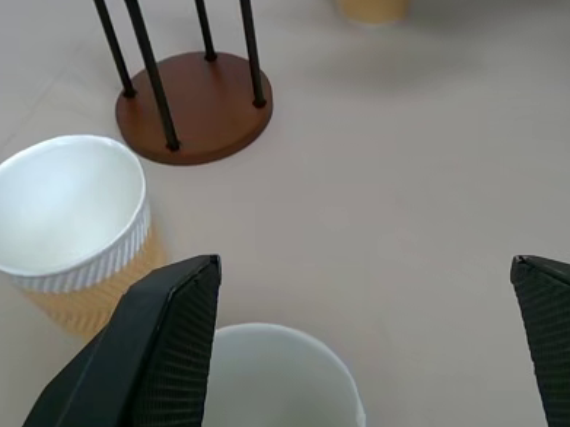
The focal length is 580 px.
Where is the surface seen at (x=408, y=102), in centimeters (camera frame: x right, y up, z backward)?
(8.3, 7.4, -38.3)

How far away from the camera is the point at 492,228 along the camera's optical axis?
1.052 ft

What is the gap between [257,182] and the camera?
0.352 metres

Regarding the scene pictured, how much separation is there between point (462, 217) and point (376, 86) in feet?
0.387

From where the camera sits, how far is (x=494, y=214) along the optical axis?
326 millimetres

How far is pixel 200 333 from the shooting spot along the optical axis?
9.0 cm

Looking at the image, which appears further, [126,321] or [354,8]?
[354,8]

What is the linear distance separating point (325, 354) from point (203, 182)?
0.606 ft

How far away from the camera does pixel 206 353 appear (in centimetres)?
9.3

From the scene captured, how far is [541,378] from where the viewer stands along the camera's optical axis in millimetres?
95

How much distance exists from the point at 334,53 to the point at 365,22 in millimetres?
39

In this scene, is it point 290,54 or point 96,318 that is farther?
point 290,54

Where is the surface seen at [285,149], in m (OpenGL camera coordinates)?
(0.000, 0.040, -0.365)

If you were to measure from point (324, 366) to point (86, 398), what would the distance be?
0.147m

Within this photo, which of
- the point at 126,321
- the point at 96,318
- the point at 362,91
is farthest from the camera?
the point at 362,91

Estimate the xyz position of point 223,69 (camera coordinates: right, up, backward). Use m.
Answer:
(-0.043, 0.101, -0.408)

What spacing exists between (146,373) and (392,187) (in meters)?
0.290

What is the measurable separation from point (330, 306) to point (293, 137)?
12.4cm

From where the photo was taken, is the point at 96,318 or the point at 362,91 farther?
the point at 362,91

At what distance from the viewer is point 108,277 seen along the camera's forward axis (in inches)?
9.41

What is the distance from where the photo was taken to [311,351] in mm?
202

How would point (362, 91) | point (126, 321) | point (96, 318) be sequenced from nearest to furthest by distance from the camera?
point (126, 321)
point (96, 318)
point (362, 91)

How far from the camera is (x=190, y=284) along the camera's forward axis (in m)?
0.084
